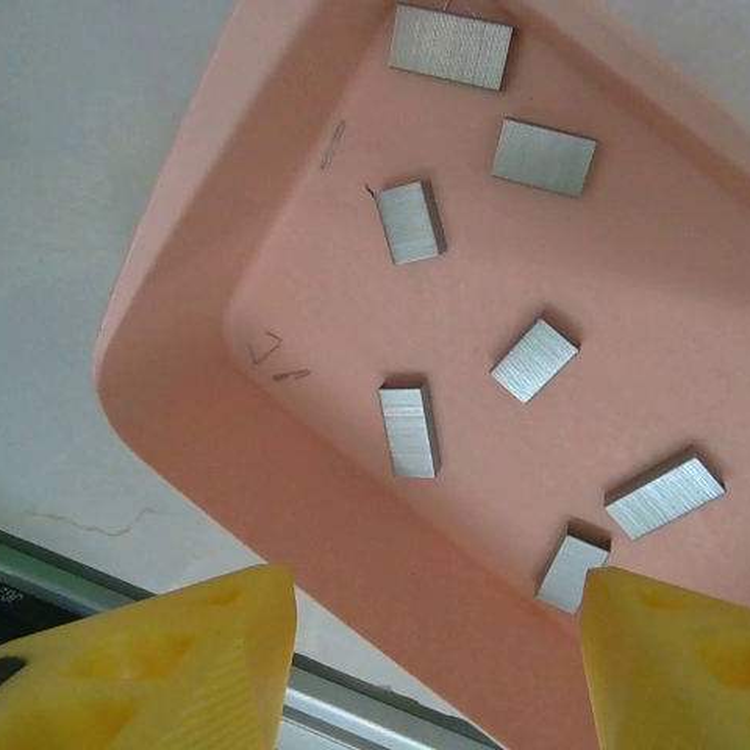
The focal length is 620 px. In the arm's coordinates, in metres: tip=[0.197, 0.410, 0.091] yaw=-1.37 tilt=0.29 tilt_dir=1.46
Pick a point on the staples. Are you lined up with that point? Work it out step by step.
Staples: at (535, 360)
Going straight down, the gripper lands at: (516, 401)
Offset right in the image ≈ 0.005 m
Offset up in the image ≈ 0.014 m
Image right, in the arm's axes = (cos(yaw), sin(yaw)) = (cos(-1.37), sin(-1.37)) = (0.199, -0.980)
Image up, in the arm's axes = (-sin(yaw), cos(yaw)) = (0.980, 0.199)
Move = offset right × image right + offset up × image up = 0.005 × (0.199, -0.980) + 0.014 × (0.980, 0.199) = (0.015, -0.002) m
Goal = tip + move = (0.197, 0.410) + (0.015, -0.002) = (0.212, 0.408) m
Length of the move = √(0.015² + (-0.002)²) = 0.015 m
Lined up (within 0.02 m)? 0.015 < 0.02, so yes
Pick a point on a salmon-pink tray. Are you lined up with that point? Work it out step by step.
Salmon-pink tray: at (325, 533)
Going straight down, the gripper lands at: (516, 401)
Offset right in the image ≈ -0.045 m
Offset up in the image ≈ -0.034 m
Image right, in the arm's axes = (cos(yaw), sin(yaw)) = (cos(-1.37), sin(-1.37)) = (0.199, -0.980)
Image up, in the arm's axes = (-sin(yaw), cos(yaw)) = (0.980, 0.199)
Move = offset right × image right + offset up × image up = -0.045 × (0.199, -0.980) + (-0.034) × (0.980, 0.199) = (-0.042, 0.037) m
Goal = tip + move = (0.197, 0.410) + (-0.042, 0.037) = (0.155, 0.447) m
Length of the move = √((-0.042)² + 0.037²) = 0.056 m
Lined up (within 0.02 m)? 0.056 ≥ 0.02, so no
